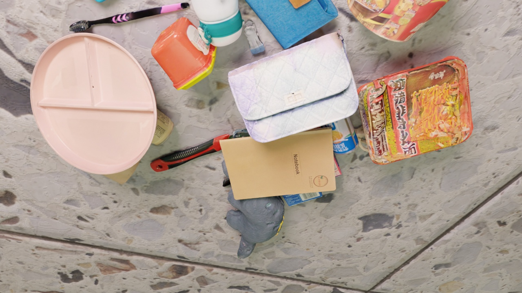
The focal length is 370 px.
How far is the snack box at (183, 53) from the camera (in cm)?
57.6
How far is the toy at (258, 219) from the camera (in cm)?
86.6
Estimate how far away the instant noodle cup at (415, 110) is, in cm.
66.8
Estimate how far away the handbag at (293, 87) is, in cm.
60.9
